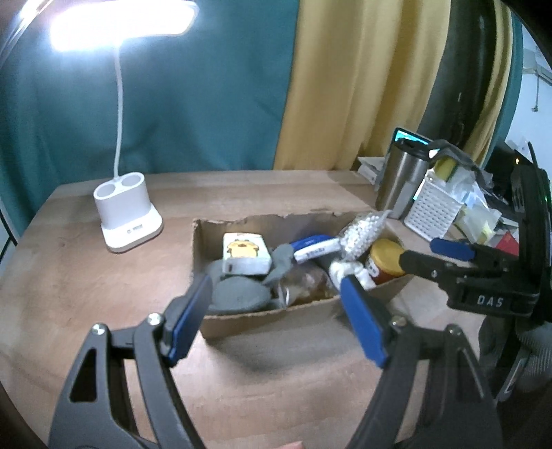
distance from camera to the spot at column 145, row 267 in mm? -> 240
How much distance separates the camera from the spot at column 165, row 230 in mm? -> 300
Nearer to camera: the spot at column 359, row 302, or the spot at column 200, row 228? -> spot at column 359, row 302
Quick one: the spot at column 144, row 108 or the spot at column 216, row 327, which is farther out from the camera? -> spot at column 144, row 108
I'd like to know the distance between the spot at column 200, row 228 and the spot at column 165, row 230. Measure in mm. -> 110
Find the distance between the spot at column 434, row 325 and the camera. Measure in mm. -> 219
